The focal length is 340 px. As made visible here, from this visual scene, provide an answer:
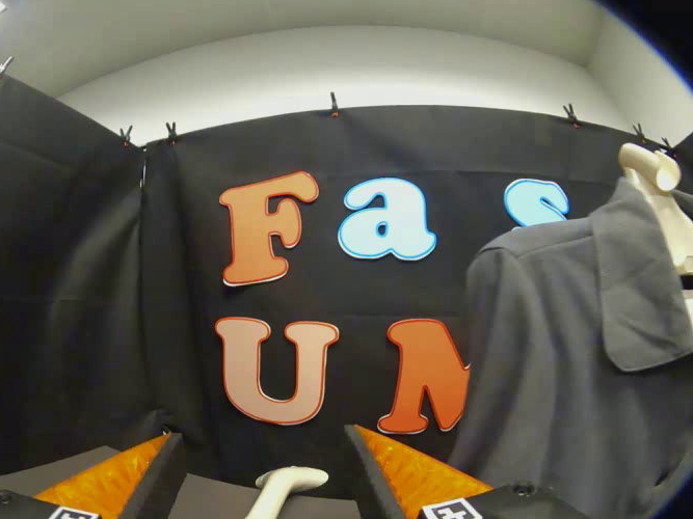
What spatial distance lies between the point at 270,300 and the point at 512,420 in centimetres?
75.4

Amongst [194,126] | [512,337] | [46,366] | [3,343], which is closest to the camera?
[512,337]

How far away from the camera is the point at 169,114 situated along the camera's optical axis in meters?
1.212

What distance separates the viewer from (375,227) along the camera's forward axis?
884 millimetres

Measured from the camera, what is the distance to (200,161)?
0.994 metres

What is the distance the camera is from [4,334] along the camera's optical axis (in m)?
0.413

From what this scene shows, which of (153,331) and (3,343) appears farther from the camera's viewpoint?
(153,331)

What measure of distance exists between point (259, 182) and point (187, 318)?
1.644 feet

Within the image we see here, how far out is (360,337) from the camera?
0.813 metres

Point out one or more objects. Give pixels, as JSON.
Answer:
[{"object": "cream mannequin stand", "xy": [668, 203]}]

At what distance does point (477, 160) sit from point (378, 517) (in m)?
0.994

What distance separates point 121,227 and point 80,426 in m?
0.662

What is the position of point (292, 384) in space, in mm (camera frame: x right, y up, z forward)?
(-126, -361, 798)

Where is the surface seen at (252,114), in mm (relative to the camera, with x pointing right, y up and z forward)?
(-306, 627, 1128)

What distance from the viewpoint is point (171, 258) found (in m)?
0.891

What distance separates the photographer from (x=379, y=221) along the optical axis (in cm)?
88.9

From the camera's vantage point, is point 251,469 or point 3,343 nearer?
point 3,343

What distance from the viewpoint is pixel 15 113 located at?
430 millimetres
